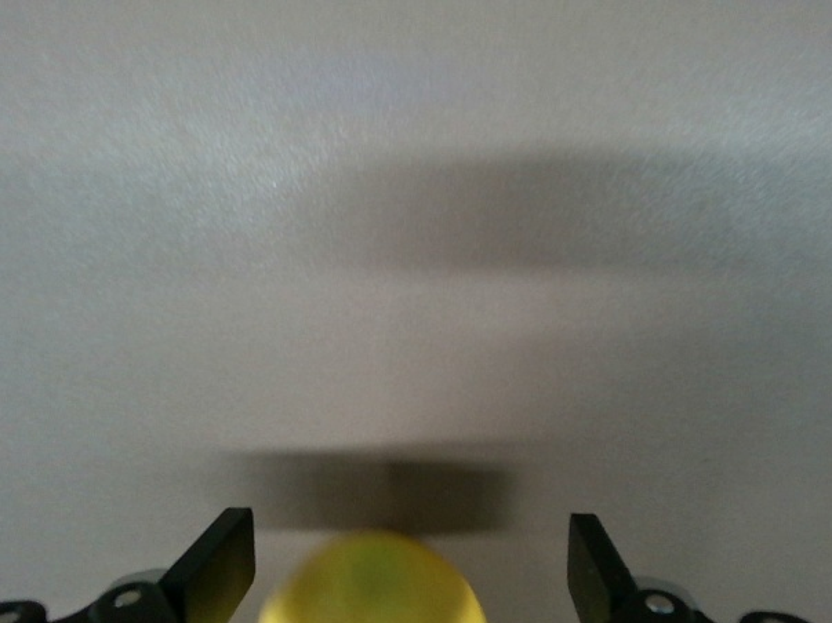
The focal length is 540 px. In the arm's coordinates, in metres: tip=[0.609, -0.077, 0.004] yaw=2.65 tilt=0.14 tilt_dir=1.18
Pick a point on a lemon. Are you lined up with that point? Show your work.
Lemon: pixel (370, 608)
Where the gripper would land: (412, 538)
Offset right in the image ~ -0.009 m
Offset up in the image ~ 0.004 m
Image right, in the arm's axes = (cos(yaw), sin(yaw)) = (cos(2.65), sin(2.65)) = (-0.882, 0.472)
Image up, in the arm's axes = (-sin(yaw), cos(yaw)) = (-0.472, -0.882)
Move = offset right * image right + offset up * image up = -0.009 * (-0.882, 0.472) + 0.004 * (-0.472, -0.882) = (0.006, -0.008) m
Goal = tip + move = (0.609, -0.077) + (0.006, -0.008) = (0.615, -0.085) m
Length of the move = sqrt(0.006**2 + (-0.008)**2) = 0.010 m
Lined up (within 0.02 m)? 0.010 < 0.02, so yes
